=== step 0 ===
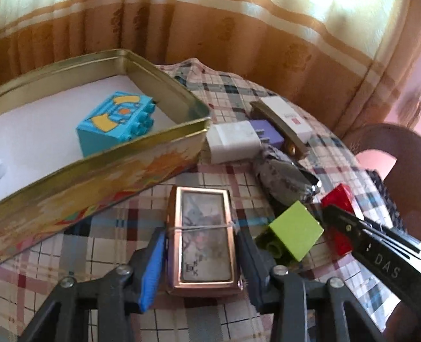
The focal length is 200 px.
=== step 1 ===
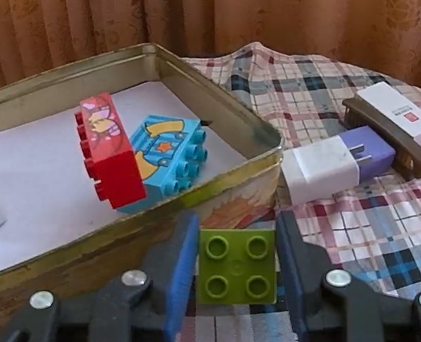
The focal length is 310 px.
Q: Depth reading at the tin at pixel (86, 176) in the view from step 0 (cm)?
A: 9.1 cm
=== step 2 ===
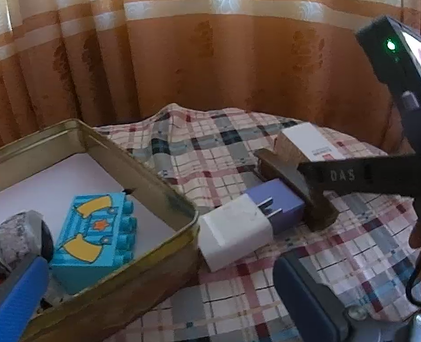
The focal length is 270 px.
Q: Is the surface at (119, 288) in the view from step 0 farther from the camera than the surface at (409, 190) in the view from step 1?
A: No
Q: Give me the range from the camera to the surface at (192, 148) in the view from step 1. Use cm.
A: 18.6 cm
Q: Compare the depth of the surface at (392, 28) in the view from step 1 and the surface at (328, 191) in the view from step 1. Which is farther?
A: The surface at (392, 28) in the view from step 1
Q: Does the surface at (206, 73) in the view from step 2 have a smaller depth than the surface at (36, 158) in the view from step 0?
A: No
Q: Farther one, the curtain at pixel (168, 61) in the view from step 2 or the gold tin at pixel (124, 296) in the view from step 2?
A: The curtain
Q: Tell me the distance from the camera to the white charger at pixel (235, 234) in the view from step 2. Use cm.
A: 16.9 cm
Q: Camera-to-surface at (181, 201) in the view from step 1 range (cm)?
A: 13.9 cm
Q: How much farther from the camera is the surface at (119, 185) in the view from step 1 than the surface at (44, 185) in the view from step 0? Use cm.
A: 6.9 cm
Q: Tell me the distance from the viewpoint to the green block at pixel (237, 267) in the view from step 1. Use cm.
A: 11.6 cm
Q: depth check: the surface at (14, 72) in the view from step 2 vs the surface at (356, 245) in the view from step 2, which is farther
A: The surface at (14, 72) in the view from step 2
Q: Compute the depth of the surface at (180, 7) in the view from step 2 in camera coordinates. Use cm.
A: 43.5 cm
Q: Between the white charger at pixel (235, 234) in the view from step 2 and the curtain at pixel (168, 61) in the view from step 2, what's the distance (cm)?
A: 40.9 cm
